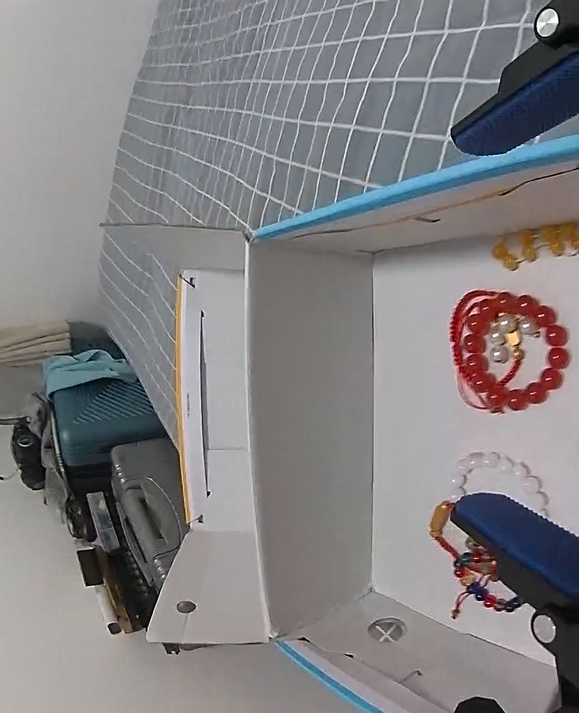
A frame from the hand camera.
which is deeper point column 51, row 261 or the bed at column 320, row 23 point column 51, row 261
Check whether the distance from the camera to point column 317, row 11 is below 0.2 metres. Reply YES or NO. NO
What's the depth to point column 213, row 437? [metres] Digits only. 0.525
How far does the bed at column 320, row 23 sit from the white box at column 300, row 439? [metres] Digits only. 0.463
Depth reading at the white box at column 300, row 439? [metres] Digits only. 0.315
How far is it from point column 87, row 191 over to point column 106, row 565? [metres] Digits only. 0.980
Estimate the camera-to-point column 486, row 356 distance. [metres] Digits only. 0.261
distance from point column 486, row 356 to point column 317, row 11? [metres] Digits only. 0.458
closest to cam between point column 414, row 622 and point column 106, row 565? point column 414, row 622
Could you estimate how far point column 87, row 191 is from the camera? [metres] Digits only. 1.052
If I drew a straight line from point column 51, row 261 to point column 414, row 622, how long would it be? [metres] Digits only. 1.256
